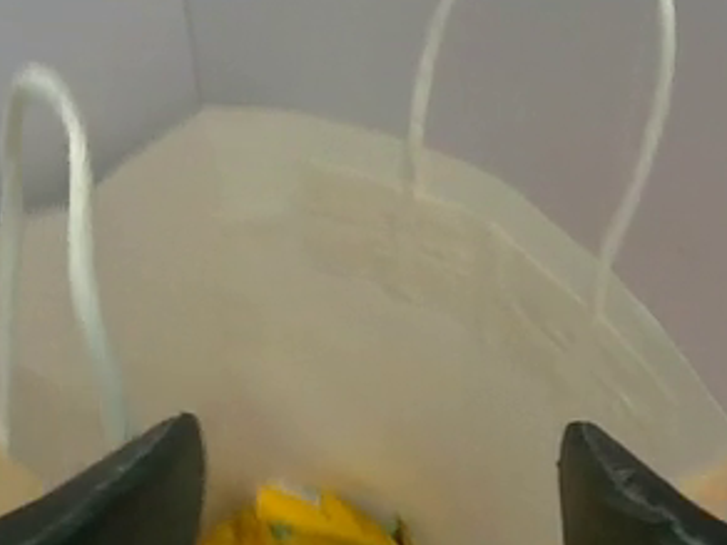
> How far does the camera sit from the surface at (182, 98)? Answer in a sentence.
From where the picture was taken, the surface at (182, 98) is about 737 mm away.
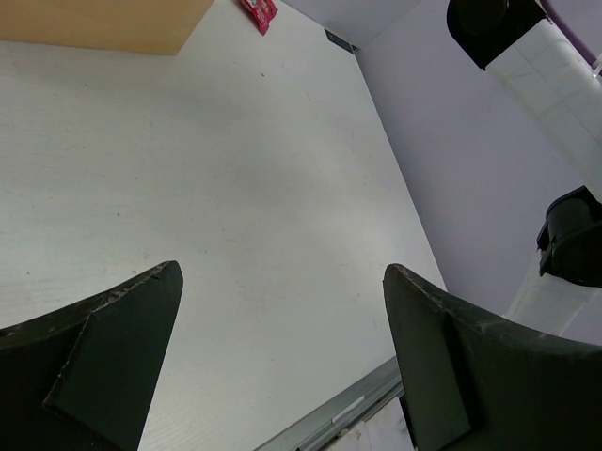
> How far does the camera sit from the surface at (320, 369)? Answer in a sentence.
From where the picture was taken, the surface at (320, 369) is about 448 mm away.
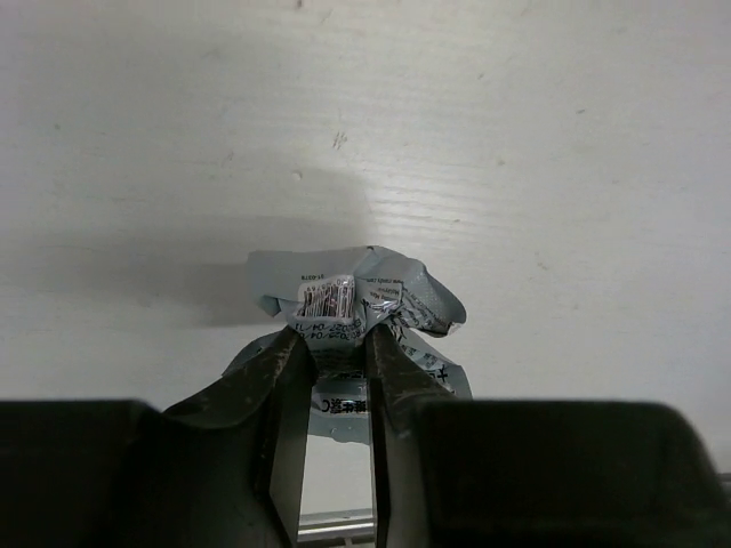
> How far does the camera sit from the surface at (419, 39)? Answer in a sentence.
From where the picture was taken, the surface at (419, 39) is about 159 mm away.
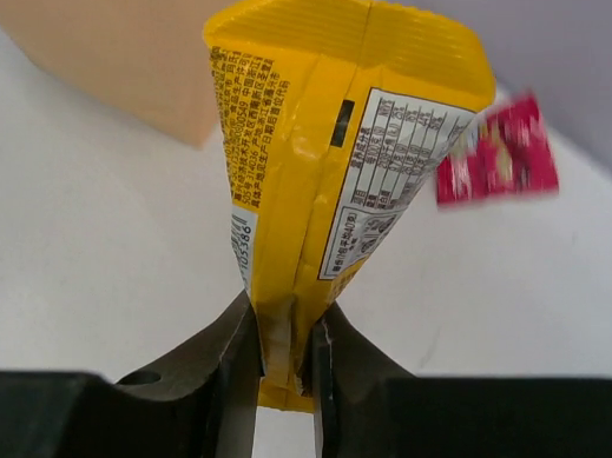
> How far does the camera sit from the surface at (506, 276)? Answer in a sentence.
From where the picture was taken, the surface at (506, 276) is about 373 mm away.
